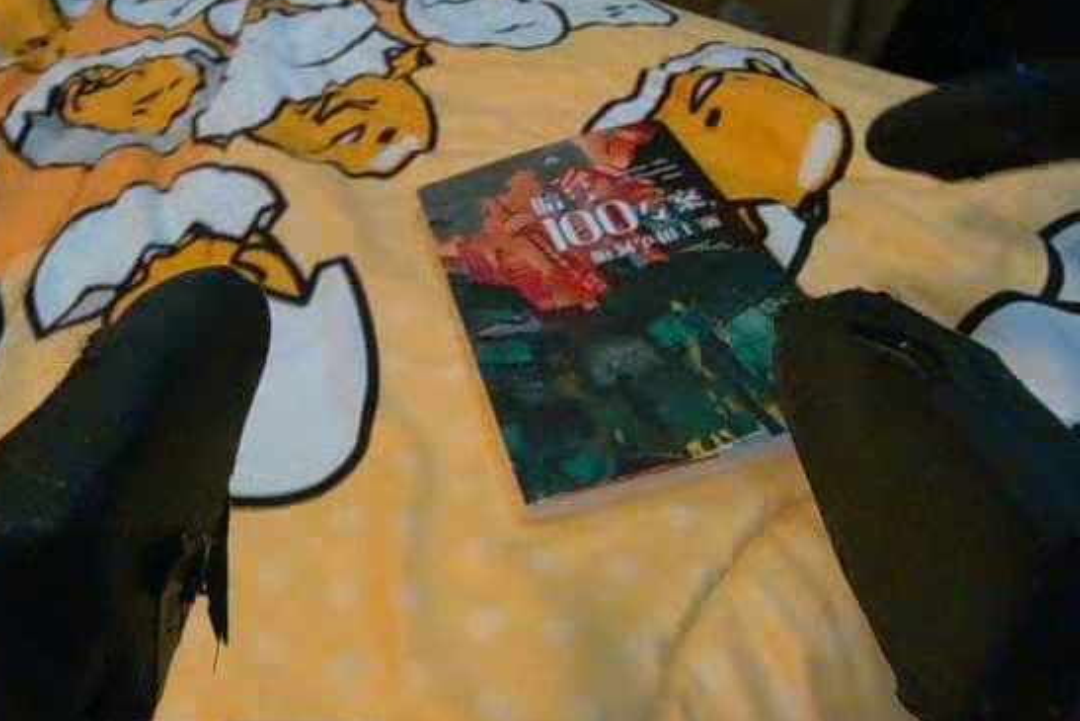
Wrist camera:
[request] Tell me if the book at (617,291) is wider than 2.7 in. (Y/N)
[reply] Y
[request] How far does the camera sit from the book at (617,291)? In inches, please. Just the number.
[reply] 13.6
